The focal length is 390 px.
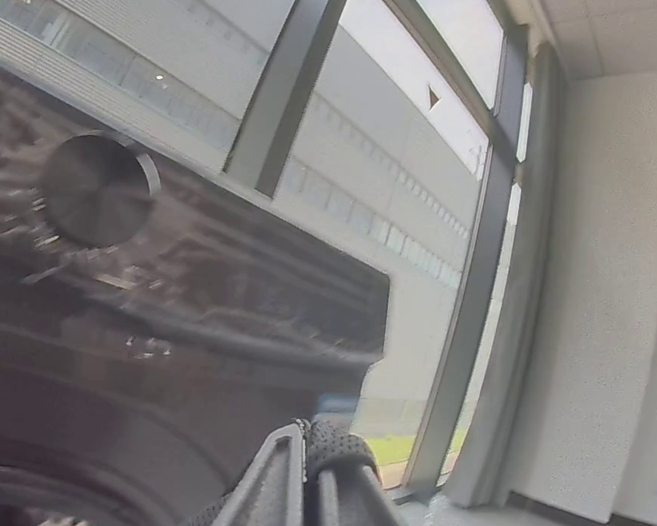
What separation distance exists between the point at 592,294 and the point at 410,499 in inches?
59.50

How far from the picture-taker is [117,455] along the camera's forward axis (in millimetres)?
224

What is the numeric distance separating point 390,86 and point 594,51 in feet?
6.09

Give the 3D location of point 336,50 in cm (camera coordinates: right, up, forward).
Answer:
(3.3, 71.0, 120.8)

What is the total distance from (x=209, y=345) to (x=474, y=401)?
2096mm

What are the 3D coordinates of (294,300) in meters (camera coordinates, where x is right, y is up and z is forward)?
(-0.026, -0.030, 0.304)

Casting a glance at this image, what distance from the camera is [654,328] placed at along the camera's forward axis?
1.82m

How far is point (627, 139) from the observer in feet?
7.01

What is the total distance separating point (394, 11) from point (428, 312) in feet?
4.37

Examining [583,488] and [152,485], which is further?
[583,488]

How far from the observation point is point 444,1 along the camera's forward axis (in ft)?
5.45

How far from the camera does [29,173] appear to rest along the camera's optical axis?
16.2 cm

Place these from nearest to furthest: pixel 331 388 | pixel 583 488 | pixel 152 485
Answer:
1. pixel 152 485
2. pixel 331 388
3. pixel 583 488

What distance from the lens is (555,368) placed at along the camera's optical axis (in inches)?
81.93

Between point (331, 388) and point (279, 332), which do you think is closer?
point (279, 332)

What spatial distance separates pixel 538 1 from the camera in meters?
1.92

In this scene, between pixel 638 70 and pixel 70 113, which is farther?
pixel 638 70

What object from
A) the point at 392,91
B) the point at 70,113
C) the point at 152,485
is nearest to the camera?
the point at 70,113

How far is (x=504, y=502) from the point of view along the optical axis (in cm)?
202.2

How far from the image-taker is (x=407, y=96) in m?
1.54

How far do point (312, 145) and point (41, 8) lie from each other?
0.81m

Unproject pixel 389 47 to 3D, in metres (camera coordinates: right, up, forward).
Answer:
(0.254, 0.854, 1.427)

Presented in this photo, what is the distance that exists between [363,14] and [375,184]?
25.45 inches
